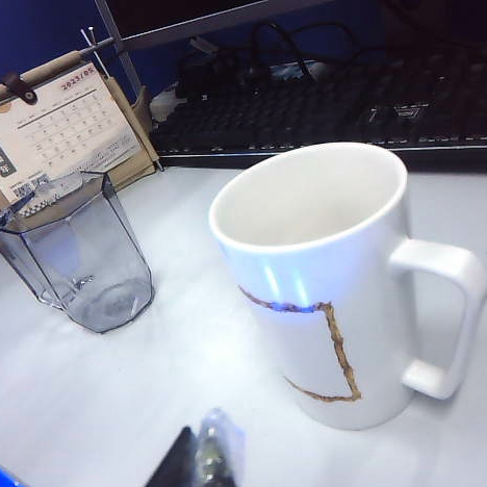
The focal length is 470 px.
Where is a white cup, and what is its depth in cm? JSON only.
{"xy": [318, 281], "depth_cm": 17.3}
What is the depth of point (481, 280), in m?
0.166
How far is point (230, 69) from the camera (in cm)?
65.1
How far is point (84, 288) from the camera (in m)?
0.337
